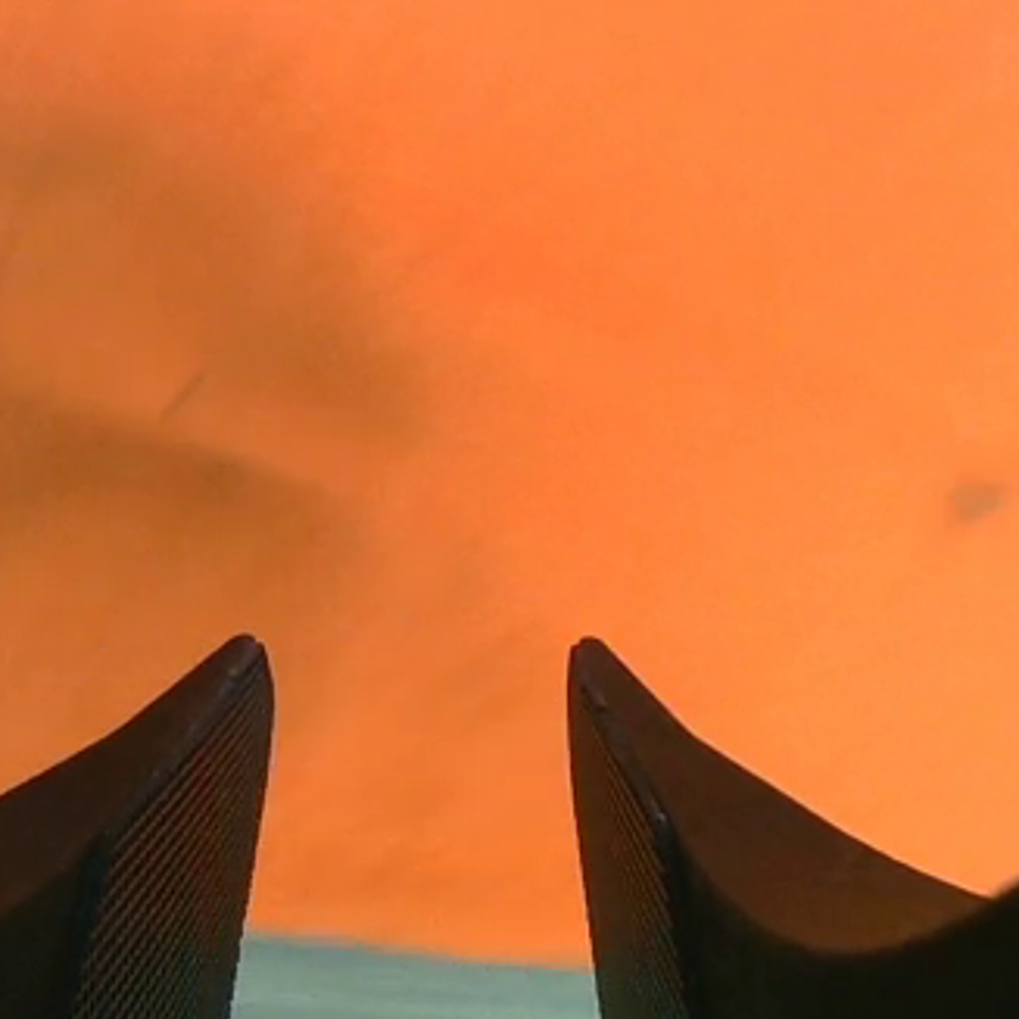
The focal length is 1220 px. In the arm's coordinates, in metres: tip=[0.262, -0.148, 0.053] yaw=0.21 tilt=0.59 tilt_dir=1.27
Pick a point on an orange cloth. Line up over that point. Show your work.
Orange cloth: pixel (403, 219)
Where the gripper would land: (329, 536)
Gap right in the picture ≈ 0.013 m
Gap up in the picture ≈ 0.048 m
Picture right, in the arm's axes = (cos(yaw), sin(yaw)) = (cos(0.21), sin(0.21)) = (0.978, 0.208)
Picture up, in the arm's axes = (-sin(yaw), cos(yaw)) = (-0.208, 0.978)
Move = gap right × picture right + gap up × picture up = 0.013 × (0.978, 0.208) + 0.048 × (-0.208, 0.978) = (0.003, 0.050) m
Target = tip + move = (0.262, -0.148) + (0.003, 0.050) = (0.265, -0.098) m
Length of the move = √(0.003² + 0.050²) = 0.050 m
Lined up already (within 0.02 m)? 0.050 ≥ 0.02, so no
